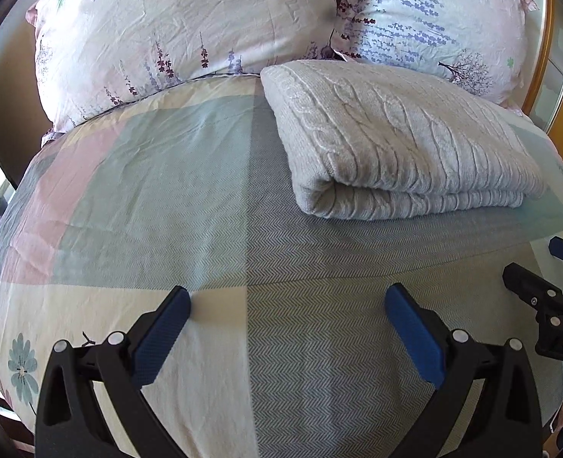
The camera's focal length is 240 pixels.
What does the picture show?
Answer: A folded, light-coloured knit item lies on a bed with a pastel patchwork-patterned cover and floral pillows, with black gripper fingers in the foreground.
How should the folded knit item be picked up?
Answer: Pinch several layers of the fabric together and lift slowly so it stays folded.
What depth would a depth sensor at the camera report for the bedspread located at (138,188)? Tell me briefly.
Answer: 6.1 inches from the camera.
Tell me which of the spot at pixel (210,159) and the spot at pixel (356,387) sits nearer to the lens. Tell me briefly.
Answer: Going with the spot at pixel (356,387).
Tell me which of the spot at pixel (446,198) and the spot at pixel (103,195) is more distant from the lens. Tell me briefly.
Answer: The spot at pixel (103,195) is farther.
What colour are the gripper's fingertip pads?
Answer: Dark blue
